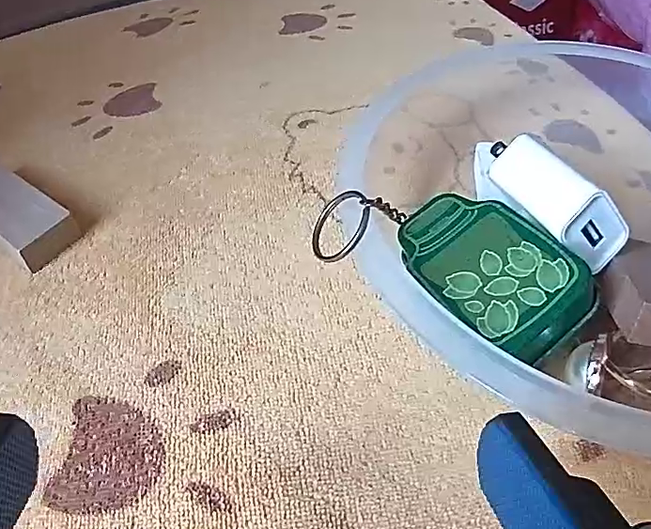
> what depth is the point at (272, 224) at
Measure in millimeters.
240 mm or so.
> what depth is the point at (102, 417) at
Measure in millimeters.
The camera is 176 mm from the point at (102, 417).
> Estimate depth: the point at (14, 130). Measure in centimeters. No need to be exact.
About 33 cm.
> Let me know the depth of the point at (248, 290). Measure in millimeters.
213 mm or so.
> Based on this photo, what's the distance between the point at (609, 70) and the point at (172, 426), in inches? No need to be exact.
That's roughly 11 in.
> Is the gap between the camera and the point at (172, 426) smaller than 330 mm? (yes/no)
yes
